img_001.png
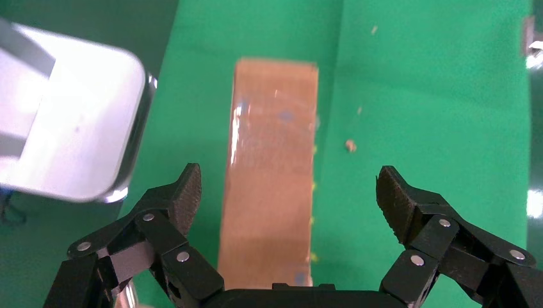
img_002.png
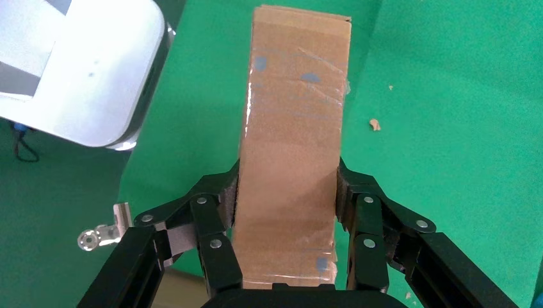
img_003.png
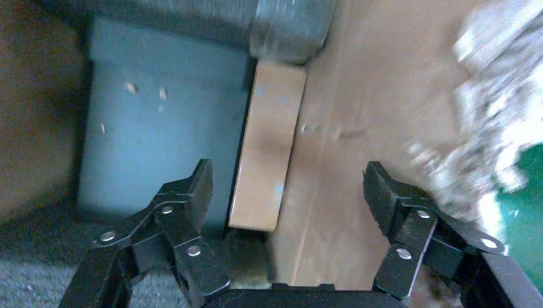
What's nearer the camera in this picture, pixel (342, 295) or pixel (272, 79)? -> Pixel (342, 295).
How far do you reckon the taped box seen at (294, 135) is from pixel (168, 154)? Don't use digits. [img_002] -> Two hundred eighty-five millimetres.
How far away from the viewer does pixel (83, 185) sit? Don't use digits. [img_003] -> Three hundred thirty millimetres.
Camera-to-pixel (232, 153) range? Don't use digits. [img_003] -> Three hundred forty-nine millimetres.
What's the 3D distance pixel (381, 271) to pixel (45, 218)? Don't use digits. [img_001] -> Five hundred forty-seven millimetres.
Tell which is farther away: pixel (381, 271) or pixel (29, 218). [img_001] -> Pixel (29, 218).
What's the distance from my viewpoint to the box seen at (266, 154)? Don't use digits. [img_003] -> Two hundred ninety-two millimetres.
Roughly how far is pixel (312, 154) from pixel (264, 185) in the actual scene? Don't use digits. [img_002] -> Thirty millimetres.
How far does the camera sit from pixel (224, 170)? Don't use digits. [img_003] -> Three hundred fifty-one millimetres.
